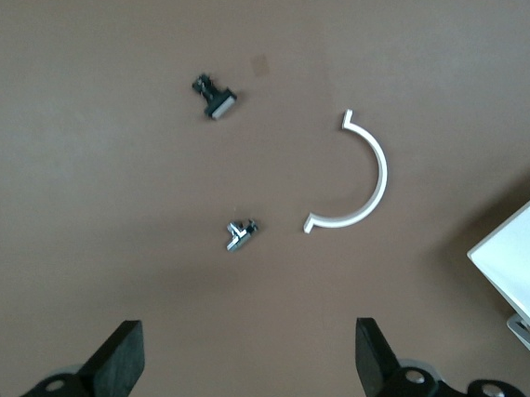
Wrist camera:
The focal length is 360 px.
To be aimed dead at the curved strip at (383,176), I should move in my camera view up.
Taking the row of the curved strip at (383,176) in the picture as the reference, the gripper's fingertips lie below it.
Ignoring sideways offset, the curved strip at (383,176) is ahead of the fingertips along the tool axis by 382 mm.
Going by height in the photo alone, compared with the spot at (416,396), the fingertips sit higher.
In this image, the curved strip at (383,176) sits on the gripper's right.
